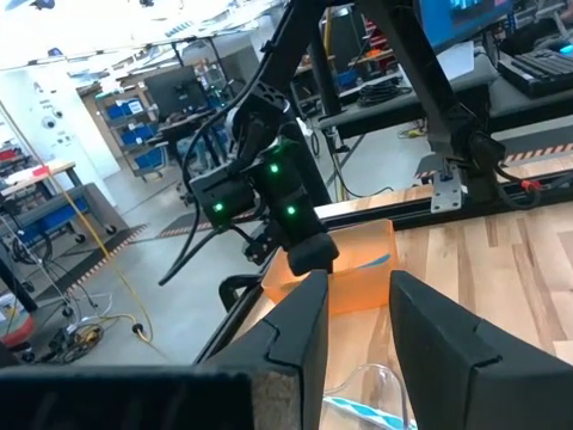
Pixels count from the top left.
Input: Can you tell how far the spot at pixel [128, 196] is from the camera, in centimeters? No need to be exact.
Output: Approx. 543 cm.
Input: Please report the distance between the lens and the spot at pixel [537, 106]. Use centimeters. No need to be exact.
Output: Approx. 81 cm.
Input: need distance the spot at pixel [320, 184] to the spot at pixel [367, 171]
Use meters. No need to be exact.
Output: Approx. 1.55 m.
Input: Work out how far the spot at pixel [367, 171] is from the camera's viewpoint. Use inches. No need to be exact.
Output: Approx. 139 in.
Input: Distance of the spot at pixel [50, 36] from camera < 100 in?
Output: No.
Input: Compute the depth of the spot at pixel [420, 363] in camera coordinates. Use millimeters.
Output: Approx. 79 mm.
